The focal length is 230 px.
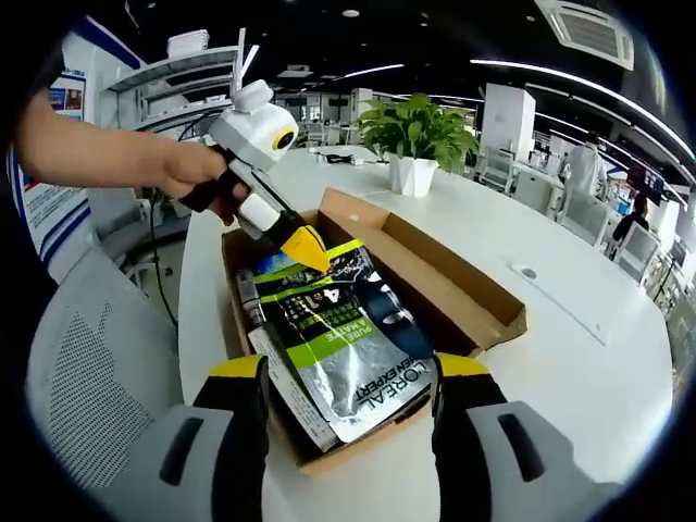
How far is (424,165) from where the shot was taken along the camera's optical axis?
62.4 centimetres

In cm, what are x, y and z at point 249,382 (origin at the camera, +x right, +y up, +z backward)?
(-4.1, -5.1, -7.8)

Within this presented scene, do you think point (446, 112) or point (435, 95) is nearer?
point (446, 112)

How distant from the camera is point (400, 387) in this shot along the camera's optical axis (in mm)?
149

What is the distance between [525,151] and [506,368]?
5.941 m

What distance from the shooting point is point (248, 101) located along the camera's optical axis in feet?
0.525

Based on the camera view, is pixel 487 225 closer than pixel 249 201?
No

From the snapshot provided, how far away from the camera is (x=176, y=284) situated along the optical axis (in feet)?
4.496

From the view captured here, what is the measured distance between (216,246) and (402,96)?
7.223 m

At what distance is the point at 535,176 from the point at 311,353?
3.206m

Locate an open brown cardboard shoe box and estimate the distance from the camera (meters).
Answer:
(462, 291), 0.308 meters

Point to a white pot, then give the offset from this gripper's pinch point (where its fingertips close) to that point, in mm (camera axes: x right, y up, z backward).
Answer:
(411, 176), offset (177, 301, -521)

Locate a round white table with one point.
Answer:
(587, 370)

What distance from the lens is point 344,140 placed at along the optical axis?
16.367ft

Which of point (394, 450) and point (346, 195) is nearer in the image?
point (394, 450)

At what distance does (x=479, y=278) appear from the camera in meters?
0.295

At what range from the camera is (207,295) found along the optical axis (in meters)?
0.307

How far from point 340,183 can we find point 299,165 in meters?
0.376

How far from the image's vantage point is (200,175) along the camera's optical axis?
0.580ft

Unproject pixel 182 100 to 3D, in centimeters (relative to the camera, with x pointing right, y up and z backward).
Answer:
(-354.4, 333.7, -300.4)
